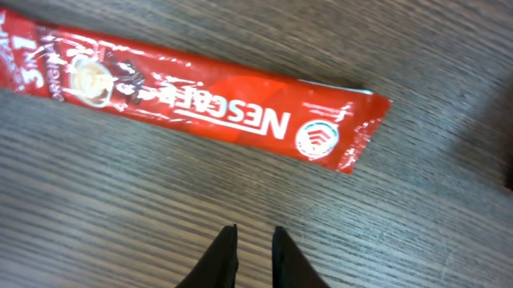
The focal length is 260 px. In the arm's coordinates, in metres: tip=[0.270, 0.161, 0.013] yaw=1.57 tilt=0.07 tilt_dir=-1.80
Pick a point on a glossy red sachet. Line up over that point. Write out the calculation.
Glossy red sachet: pixel (211, 98)
Going straight down, the gripper lands at: (257, 197)
Offset right in the picture ≈ -0.017 m
Offset up in the picture ≈ 0.046 m
Picture right, in the arm's axes = (cos(yaw), sin(yaw)) = (cos(1.57), sin(1.57)) = (0.001, 1.000)
Picture up, in the arm's axes = (-sin(yaw), cos(yaw)) = (-1.000, 0.001)
Move = offset right × picture right + offset up × picture up = -0.017 × (0.001, 1.000) + 0.046 × (-1.000, 0.001) = (-0.046, -0.017) m
New position = tip + move = (0.270, 0.161) + (-0.046, -0.017) = (0.224, 0.144) m
Distance to move = √((-0.046)² + (-0.017)²) = 0.049 m
Lined up before moving (within 0.02 m)? 0.049 ≥ 0.02, so no
